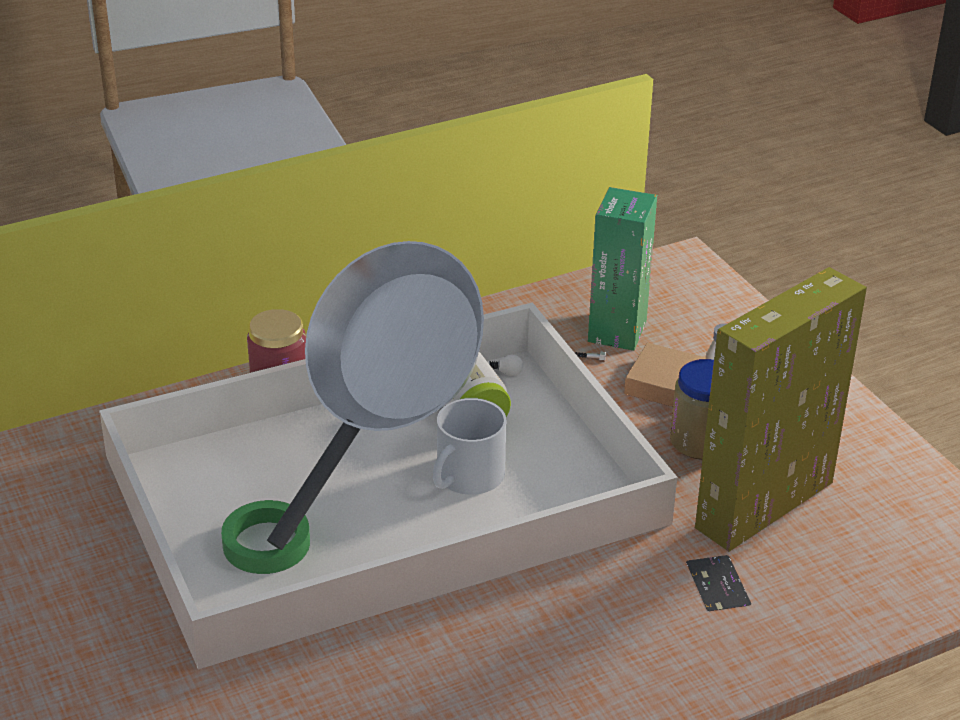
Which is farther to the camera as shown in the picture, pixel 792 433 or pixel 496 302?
pixel 496 302

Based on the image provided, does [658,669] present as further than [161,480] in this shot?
No

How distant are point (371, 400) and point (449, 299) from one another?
0.509ft

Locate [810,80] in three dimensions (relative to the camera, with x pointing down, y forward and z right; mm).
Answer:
(-761, 4717, 900)

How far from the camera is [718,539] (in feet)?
6.838

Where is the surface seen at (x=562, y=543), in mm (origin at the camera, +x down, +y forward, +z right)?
(217, 2053, 98)

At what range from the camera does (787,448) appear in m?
2.057

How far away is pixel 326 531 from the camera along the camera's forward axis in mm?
2096

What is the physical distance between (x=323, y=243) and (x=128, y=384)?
34.9cm

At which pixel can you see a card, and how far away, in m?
(718, 583), 2.034 m

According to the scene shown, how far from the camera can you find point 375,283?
2150 millimetres

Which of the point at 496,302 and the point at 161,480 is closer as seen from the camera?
the point at 161,480

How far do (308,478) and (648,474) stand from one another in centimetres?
41.6

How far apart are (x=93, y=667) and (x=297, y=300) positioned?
0.799 meters

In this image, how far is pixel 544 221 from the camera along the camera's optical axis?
2.715 metres

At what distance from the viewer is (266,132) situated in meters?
3.515

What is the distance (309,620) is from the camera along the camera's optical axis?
1947 mm

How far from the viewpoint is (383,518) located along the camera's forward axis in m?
2.116
